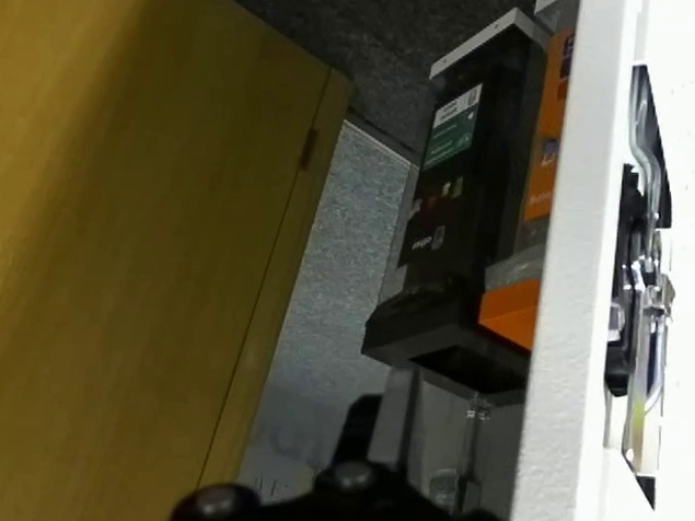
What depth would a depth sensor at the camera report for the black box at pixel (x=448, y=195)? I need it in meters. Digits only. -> 1.33
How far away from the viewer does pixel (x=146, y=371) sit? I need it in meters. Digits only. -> 1.34
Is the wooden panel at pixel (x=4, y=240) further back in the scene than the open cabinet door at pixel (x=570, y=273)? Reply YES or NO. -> YES
